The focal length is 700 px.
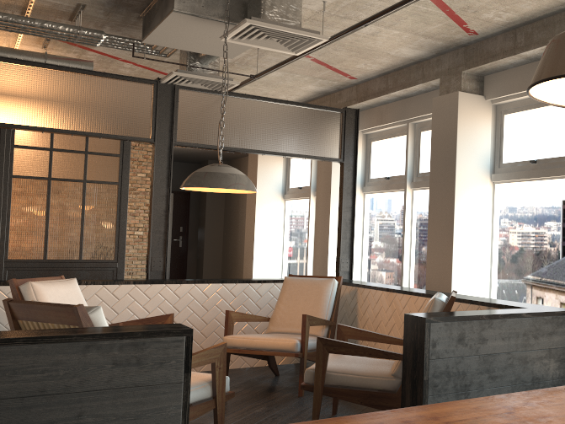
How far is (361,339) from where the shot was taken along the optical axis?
198 inches

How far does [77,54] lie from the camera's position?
846 centimetres

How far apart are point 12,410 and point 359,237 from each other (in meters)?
6.39

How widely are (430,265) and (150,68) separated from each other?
4089 mm

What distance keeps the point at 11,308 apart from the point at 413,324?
1.96m

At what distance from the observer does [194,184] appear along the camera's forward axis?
5.11 meters

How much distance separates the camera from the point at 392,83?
307 inches

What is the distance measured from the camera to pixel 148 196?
12.3 m

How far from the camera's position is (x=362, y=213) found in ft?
30.3

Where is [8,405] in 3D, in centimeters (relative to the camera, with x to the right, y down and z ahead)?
(-99, 74, 314)

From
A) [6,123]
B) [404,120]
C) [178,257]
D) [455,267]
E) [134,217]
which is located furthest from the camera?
[178,257]

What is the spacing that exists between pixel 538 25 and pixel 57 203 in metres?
5.29

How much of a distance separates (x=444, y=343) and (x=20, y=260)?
5.50m

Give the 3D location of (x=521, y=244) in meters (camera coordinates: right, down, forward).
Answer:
(2.15, 0.30, 6.20)

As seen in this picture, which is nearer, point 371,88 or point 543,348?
point 543,348

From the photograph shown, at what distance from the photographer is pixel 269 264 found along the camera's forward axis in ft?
38.5

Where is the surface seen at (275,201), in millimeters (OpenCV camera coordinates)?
(-73, -173, 11779)

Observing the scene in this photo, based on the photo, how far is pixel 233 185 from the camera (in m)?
5.10

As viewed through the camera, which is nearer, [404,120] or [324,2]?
[324,2]

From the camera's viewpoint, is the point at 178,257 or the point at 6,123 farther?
the point at 178,257

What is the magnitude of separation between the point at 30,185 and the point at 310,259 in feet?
12.6

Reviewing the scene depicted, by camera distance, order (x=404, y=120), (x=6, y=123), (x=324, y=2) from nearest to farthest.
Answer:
(x=324, y=2)
(x=6, y=123)
(x=404, y=120)

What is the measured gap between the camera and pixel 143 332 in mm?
3306
